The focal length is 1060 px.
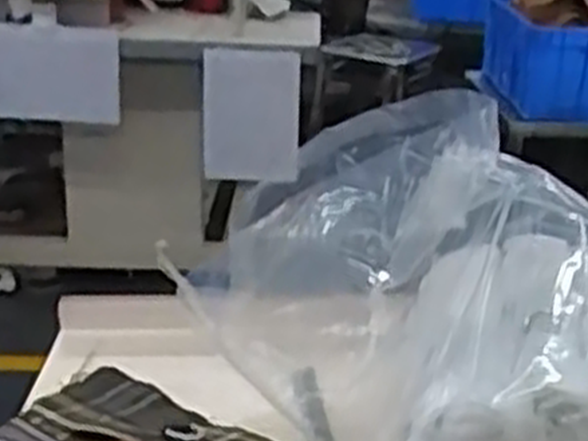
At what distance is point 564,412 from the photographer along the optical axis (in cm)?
56.1

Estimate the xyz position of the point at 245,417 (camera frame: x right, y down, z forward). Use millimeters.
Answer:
(-29, 121, 658)

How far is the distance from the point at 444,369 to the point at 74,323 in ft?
1.031

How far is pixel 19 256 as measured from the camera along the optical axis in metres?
2.601

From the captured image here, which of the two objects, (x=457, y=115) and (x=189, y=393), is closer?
(x=457, y=115)

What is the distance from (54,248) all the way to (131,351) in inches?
73.13

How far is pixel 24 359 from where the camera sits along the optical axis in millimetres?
2388

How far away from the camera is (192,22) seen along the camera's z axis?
2264 mm

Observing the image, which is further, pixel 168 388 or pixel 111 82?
pixel 111 82

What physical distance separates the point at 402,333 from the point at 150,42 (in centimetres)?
154.4

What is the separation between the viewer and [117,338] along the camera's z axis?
770mm

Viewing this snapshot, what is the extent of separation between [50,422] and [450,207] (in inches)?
11.03

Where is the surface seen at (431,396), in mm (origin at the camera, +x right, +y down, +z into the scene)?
(78, 99, 592)

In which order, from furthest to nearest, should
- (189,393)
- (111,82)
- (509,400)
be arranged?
1. (111,82)
2. (189,393)
3. (509,400)

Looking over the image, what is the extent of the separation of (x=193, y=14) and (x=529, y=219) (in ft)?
5.486

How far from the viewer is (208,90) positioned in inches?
89.60

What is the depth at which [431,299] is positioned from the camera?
739 millimetres

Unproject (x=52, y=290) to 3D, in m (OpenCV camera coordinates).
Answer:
(-0.562, 0.163, 2.543)

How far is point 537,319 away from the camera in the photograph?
0.638 m

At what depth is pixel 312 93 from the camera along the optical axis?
8.930 feet

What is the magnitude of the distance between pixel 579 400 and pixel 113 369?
12.91 inches

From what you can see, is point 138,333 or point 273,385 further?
point 138,333

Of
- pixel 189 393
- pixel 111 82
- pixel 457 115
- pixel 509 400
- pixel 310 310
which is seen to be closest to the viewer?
pixel 509 400
